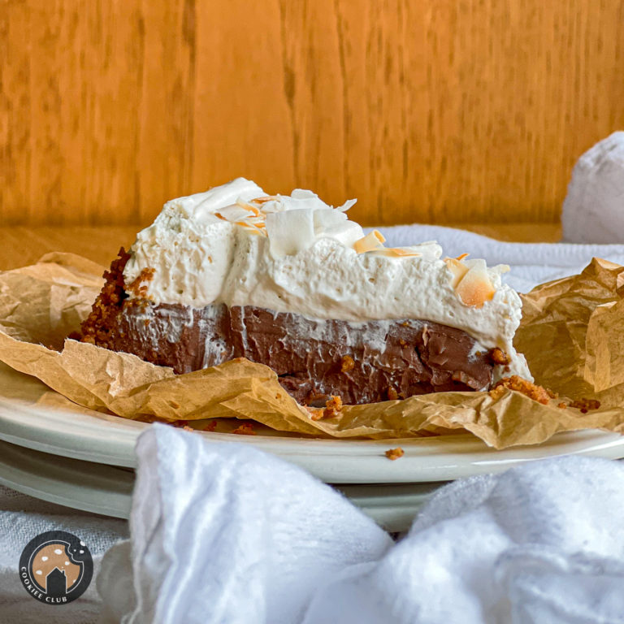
**Question:** What's the toasted coconut flake at (475, 287)'s width, in centimeters? Round it.
**Answer:** Roughly 1cm.

**Question:** The slice of chocolate cream pie length, in centimeters? Round it.
**Answer:** Roughly 11cm.

**Question:** For this image, determine the depth of the toasted coconut flake at (475, 287). (in centimeters) Round it.
**Answer:** Roughly 35cm.

